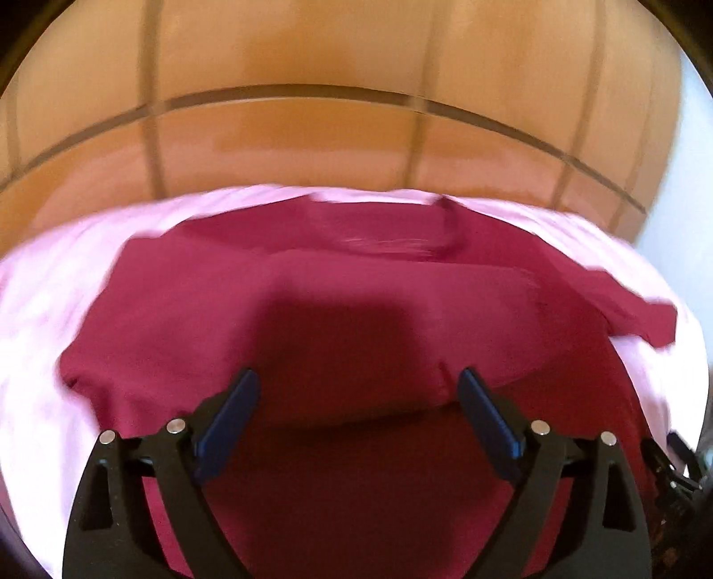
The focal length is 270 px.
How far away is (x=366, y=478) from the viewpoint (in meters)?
0.11

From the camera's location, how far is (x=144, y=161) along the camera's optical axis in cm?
28.6

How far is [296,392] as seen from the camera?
130 millimetres

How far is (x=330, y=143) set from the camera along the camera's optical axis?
14.03 inches

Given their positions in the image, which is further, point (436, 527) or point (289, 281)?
point (289, 281)

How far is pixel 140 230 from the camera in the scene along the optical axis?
230 millimetres

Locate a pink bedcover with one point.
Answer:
(40, 311)

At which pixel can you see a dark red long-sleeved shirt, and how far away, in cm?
[356, 311], 17.0 cm

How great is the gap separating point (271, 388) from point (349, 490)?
0.06 metres

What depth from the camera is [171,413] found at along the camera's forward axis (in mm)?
108

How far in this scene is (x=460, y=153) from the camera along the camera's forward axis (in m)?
0.40

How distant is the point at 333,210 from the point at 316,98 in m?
0.20

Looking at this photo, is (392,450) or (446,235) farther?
(446,235)

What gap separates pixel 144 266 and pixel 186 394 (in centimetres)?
12.2

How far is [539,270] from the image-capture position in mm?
244

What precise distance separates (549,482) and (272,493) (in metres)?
0.11

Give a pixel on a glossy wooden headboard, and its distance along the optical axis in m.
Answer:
(356, 134), 0.353 m

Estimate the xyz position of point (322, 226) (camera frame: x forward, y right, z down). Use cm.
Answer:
(23.8, -3.2, -6.7)

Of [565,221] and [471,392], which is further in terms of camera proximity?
[565,221]

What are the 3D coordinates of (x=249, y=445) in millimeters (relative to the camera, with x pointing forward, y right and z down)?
(110, -52, 68)
